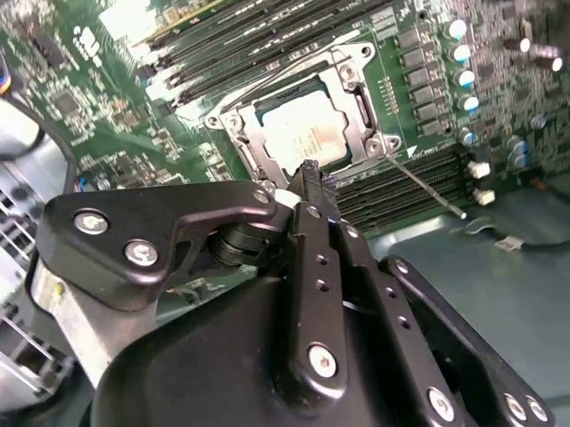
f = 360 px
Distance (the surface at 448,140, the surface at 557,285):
9.6 cm
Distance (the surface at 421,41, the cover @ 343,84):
4.5 cm
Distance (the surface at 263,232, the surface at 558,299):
14.9 cm
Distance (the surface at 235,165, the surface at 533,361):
18.1 cm
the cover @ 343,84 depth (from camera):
19.4 cm
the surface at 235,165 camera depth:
22.3 cm
